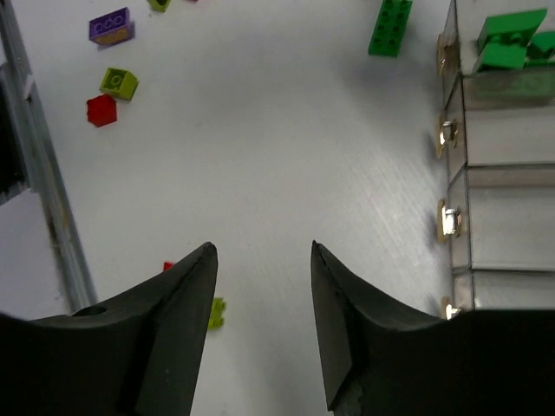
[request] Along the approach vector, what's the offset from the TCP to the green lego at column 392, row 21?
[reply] 307 mm from the fingertips.
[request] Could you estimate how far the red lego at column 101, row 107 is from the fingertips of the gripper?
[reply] My estimate: 400 mm.
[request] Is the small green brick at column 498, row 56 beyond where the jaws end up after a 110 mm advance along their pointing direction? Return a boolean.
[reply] True
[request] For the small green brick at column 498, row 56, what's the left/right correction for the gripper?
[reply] Close to 193 mm right.
